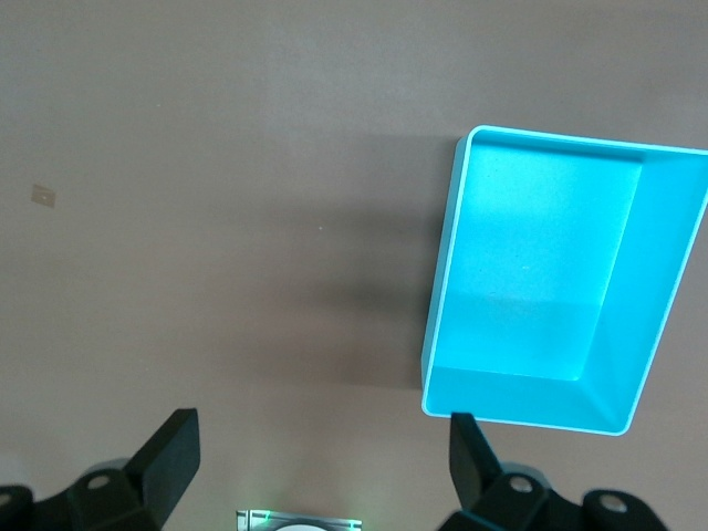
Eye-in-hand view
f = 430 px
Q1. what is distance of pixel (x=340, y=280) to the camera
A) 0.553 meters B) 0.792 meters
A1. A

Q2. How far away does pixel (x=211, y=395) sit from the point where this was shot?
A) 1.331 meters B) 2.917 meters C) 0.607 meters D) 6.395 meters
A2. C

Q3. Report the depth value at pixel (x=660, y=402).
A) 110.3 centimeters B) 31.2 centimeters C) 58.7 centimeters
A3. C

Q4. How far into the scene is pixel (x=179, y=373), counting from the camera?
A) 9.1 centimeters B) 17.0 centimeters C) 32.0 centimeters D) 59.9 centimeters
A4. D

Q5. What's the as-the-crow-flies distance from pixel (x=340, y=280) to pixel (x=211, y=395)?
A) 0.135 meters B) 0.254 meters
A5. B

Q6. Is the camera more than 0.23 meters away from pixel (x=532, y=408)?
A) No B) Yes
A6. B

